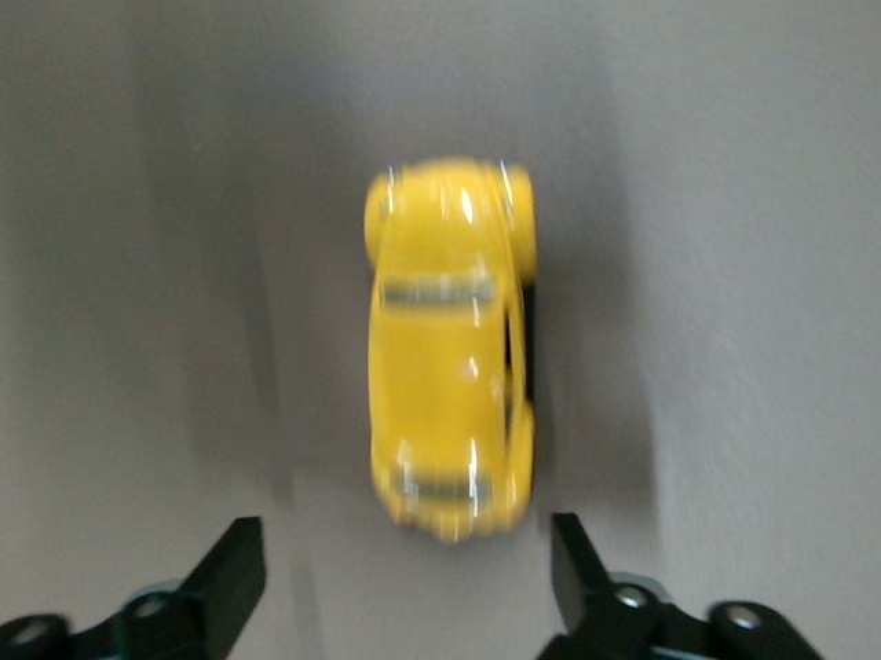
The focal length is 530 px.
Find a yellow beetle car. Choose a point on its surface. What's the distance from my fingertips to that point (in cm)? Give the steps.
Where the fingertips would meet: at (408, 525), depth ≈ 16.4 cm
Yellow beetle car: at (448, 223), depth ≈ 12.0 cm
Forward = object depth - fingertip depth = 12.0 - 16.4 = -4.4 cm
Right of the fingertips ≈ 1.2 cm
Down from the fingertips ≈ -8.4 cm
Straight-line distance = √(forward² + right² + down²) = √((-4.4)² + 1.2² + (-8.4)²) = 9.6 cm
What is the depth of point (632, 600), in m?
0.104
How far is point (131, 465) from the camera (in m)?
0.184
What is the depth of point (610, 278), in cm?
15.0
